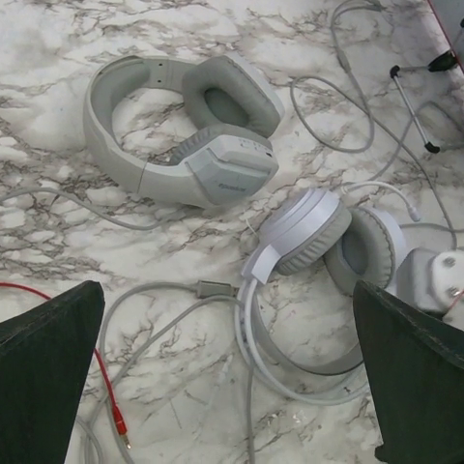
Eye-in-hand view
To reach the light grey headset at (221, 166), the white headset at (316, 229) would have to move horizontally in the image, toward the left.
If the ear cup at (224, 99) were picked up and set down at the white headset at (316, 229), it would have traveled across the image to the right.
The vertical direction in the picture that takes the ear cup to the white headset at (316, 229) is down.
